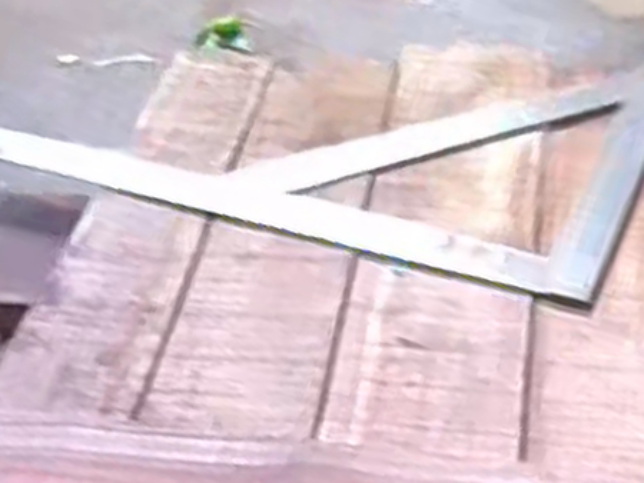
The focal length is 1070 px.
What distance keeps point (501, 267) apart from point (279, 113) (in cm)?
30.1

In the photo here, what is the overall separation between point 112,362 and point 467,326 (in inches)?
10.25

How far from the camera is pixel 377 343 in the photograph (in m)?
0.771

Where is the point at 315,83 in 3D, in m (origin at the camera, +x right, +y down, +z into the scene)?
(-0.006, -0.155, 1.056)

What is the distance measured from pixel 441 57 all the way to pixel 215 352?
17.44 inches

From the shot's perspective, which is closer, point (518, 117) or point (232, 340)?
point (232, 340)

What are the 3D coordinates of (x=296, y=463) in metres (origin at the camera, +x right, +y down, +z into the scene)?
(-0.016, 0.138, 0.656)

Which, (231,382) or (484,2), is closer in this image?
(231,382)

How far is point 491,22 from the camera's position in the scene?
216.0 centimetres

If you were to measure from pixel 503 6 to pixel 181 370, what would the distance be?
1625 mm

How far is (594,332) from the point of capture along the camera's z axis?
0.767 meters

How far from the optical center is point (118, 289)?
833 mm

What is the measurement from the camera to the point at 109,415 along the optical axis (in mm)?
750

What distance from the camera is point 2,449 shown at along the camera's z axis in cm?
68.1

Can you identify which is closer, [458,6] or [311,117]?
[311,117]

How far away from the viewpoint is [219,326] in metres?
0.802

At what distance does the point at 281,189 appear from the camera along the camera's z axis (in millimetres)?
935

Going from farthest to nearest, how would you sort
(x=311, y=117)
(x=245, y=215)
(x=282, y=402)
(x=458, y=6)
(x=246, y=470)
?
1. (x=458, y=6)
2. (x=311, y=117)
3. (x=245, y=215)
4. (x=282, y=402)
5. (x=246, y=470)

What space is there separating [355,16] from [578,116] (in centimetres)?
134.6

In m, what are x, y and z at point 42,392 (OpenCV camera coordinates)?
(-0.197, 0.107, 0.755)

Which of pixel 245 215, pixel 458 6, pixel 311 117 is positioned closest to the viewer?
pixel 245 215

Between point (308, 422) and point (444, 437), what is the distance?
94 mm

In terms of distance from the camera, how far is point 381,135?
0.979m
